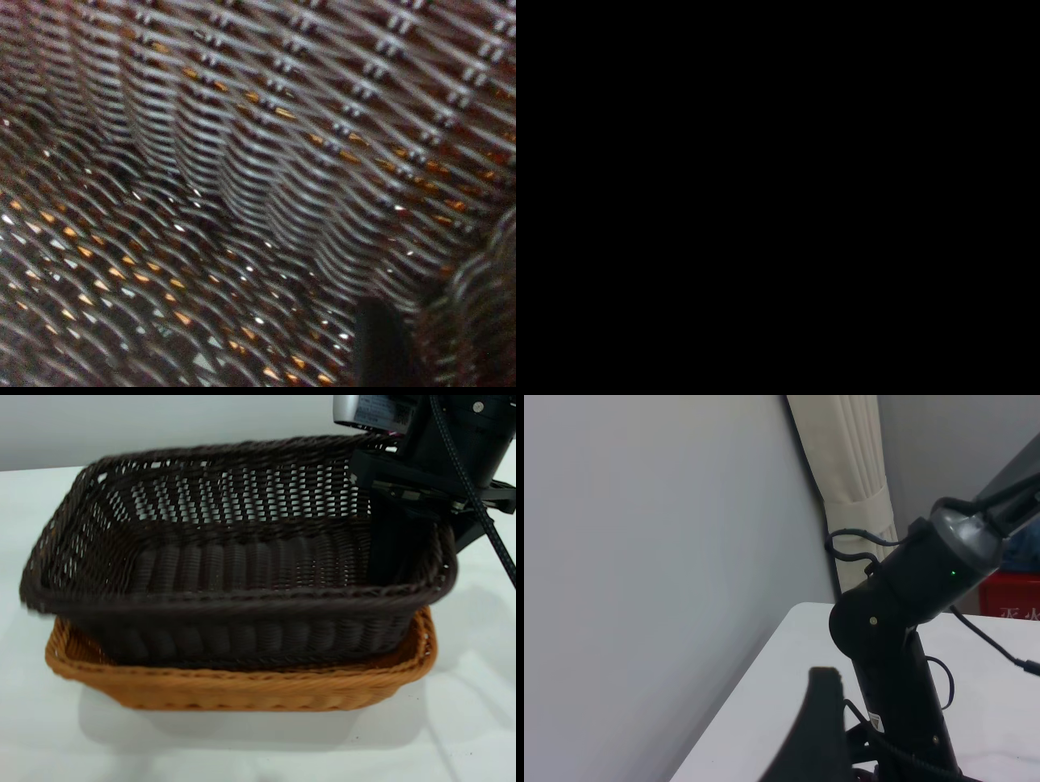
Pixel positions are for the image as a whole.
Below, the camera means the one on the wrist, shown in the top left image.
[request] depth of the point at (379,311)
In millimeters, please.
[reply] I'd estimate 114 millimeters.
